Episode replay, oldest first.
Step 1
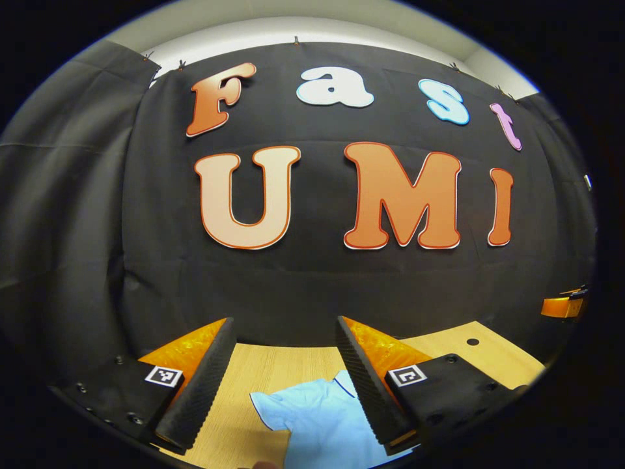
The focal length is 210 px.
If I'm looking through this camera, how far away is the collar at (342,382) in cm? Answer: The depth is 40.3 cm.
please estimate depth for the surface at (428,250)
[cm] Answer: That's 50.3 cm.
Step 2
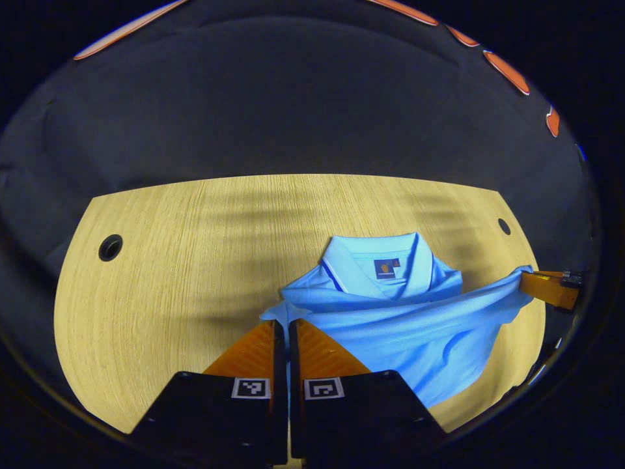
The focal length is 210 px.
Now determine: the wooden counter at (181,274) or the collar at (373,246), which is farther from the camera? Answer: The collar is further.
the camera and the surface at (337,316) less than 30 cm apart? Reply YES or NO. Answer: YES
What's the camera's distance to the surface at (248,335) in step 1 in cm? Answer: Roughly 55.1 cm.
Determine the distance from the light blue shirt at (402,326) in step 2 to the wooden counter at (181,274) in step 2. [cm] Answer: Close to 28.7 cm.
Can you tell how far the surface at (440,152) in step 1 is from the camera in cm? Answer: 48.1 cm from the camera.
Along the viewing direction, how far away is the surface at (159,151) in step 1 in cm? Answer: It's about 52.9 cm away.
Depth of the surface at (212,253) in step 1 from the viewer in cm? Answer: Roughly 53.6 cm.
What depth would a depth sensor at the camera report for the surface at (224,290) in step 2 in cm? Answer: Somewhere near 23.1 cm.
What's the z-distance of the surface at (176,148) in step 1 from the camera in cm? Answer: Roughly 53.7 cm.
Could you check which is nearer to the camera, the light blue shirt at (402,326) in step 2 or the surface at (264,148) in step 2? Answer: Pretty sure it's the light blue shirt at (402,326) in step 2.
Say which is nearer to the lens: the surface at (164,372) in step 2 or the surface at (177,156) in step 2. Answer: The surface at (164,372) in step 2 is nearer.
